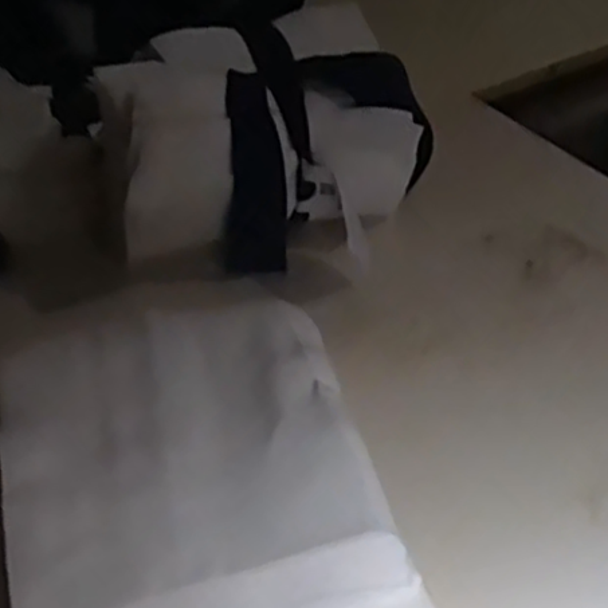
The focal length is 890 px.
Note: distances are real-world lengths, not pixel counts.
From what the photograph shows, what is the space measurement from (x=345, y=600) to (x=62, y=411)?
6.49 inches

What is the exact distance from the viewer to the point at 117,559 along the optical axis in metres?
0.363

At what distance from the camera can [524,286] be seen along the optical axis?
0.583 m

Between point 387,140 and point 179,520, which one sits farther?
point 387,140

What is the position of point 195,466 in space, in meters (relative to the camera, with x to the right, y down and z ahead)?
(-0.049, 0.073, 0.397)

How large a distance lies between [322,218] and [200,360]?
0.188m

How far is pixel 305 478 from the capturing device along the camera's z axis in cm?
37.9

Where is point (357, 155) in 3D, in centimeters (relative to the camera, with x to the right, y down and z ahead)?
(3.4, -9.4, 56.9)

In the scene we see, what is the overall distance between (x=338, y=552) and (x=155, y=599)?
0.075 metres

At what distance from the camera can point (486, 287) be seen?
58.0 centimetres

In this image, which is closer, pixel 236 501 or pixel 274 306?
pixel 236 501

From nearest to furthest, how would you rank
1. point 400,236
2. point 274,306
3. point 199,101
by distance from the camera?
point 274,306
point 199,101
point 400,236

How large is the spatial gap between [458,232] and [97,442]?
0.312 meters

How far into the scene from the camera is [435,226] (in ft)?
2.045

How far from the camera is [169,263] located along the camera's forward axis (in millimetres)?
575

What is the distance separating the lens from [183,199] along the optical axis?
560 mm

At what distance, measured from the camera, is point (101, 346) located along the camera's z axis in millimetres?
459

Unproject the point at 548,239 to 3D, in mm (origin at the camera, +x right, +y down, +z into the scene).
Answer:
(168, -44, 611)

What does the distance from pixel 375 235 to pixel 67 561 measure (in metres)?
0.328

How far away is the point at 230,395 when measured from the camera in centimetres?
42.5

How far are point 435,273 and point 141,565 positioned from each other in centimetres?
30.4

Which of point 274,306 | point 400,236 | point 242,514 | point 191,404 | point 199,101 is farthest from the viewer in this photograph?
point 400,236

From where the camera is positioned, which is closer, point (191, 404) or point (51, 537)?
point (51, 537)
